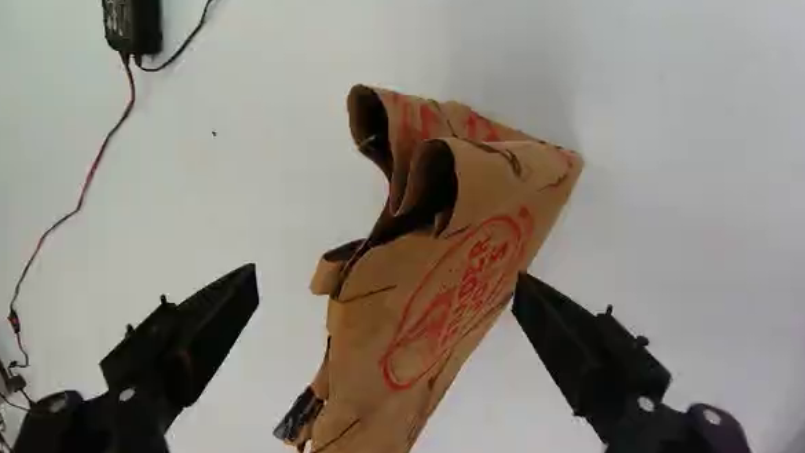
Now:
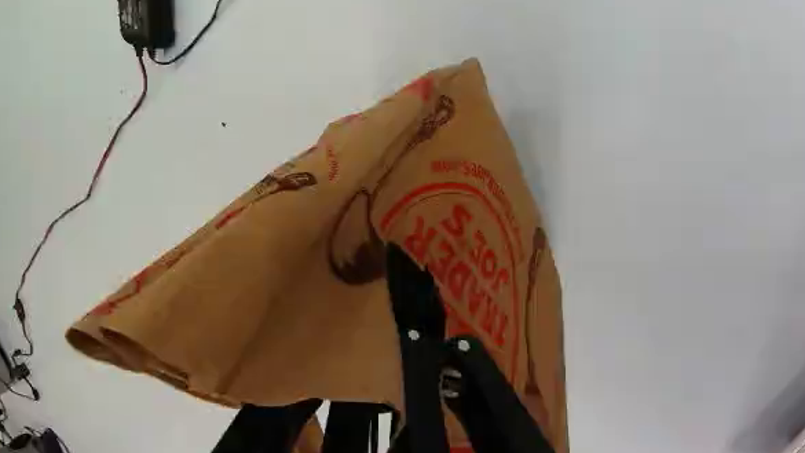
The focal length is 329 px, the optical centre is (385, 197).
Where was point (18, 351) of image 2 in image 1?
[14, 363]
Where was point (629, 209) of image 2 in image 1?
[648, 225]
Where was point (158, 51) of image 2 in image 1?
[146, 58]
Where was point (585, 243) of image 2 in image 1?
[600, 260]
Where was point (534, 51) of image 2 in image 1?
[543, 54]
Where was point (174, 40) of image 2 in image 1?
[161, 46]
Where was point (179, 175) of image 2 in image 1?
[170, 186]
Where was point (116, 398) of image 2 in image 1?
hidden
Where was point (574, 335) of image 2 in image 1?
hidden
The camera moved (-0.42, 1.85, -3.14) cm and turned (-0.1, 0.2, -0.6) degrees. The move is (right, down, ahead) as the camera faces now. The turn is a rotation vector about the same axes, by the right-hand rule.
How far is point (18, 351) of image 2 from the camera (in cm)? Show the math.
In image 1: (14, 363)
Lens distortion: too large to triangulate
Estimated depth ≈ 138.7 cm
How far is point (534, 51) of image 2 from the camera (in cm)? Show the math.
In image 1: (543, 54)
Lens distortion: small
With the camera's turn undone = (543, 54) rotated by (0.1, -0.2, 0.6) degrees = (543, 55)
Parallax in x = 543 - 534 = 9 px, too small to triangulate
Estimated depth ≈ 40.5 cm
